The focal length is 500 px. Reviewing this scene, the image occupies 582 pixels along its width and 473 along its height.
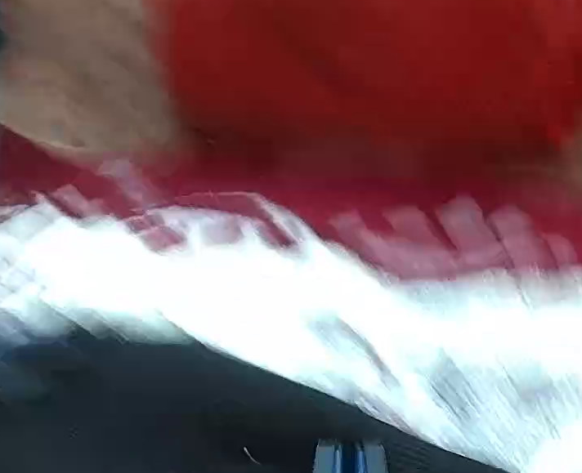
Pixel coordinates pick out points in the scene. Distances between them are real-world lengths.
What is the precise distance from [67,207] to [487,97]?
14.72 inches

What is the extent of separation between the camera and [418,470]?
11.3 centimetres

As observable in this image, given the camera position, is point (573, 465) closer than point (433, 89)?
Yes

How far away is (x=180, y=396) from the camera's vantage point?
148 mm

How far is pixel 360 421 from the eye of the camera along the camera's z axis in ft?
0.410

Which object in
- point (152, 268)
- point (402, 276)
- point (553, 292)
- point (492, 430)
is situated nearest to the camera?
point (492, 430)

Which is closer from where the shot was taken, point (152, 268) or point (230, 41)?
point (152, 268)

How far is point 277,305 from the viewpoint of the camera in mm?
236

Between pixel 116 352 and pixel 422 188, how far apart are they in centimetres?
24.3

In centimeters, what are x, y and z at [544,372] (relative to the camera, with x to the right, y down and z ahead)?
(9.4, 4.8, 16.4)

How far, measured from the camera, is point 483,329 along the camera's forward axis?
0.635 ft

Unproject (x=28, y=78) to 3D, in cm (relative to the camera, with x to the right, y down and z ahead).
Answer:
(-48.2, -31.0, 81.2)

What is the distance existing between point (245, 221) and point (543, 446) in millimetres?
228

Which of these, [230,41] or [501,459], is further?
[230,41]

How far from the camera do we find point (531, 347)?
17.7cm

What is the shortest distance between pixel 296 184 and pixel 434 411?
0.772 ft

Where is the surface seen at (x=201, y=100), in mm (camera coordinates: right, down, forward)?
(-82, -126, 448)

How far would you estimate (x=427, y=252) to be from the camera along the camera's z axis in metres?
0.255

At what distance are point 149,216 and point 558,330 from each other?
285 mm

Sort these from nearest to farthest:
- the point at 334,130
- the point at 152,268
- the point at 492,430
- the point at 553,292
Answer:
the point at 492,430 < the point at 553,292 < the point at 152,268 < the point at 334,130

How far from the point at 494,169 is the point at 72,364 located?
0.316 meters

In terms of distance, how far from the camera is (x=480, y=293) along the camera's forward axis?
21.5cm

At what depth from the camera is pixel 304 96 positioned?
0.388 metres
